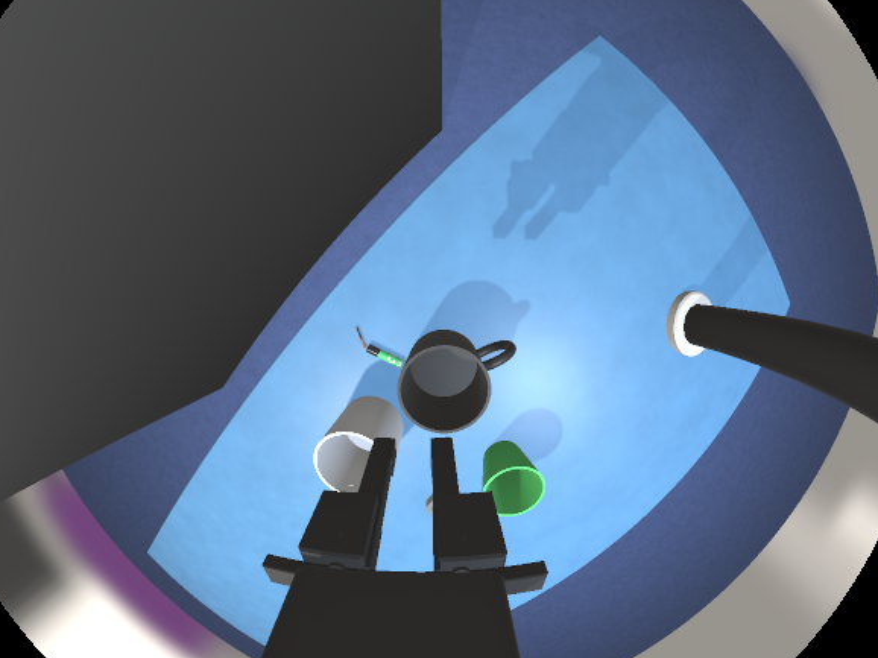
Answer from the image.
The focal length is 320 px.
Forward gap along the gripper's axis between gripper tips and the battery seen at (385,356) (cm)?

approx. 20.5 centimeters

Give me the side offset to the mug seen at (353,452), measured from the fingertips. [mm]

84 millimeters to the left

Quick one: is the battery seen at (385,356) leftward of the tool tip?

yes

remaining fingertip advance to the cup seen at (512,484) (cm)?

approx. 17.0 centimeters

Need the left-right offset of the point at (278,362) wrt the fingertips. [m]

0.184 meters to the left

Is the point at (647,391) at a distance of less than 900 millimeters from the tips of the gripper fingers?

yes

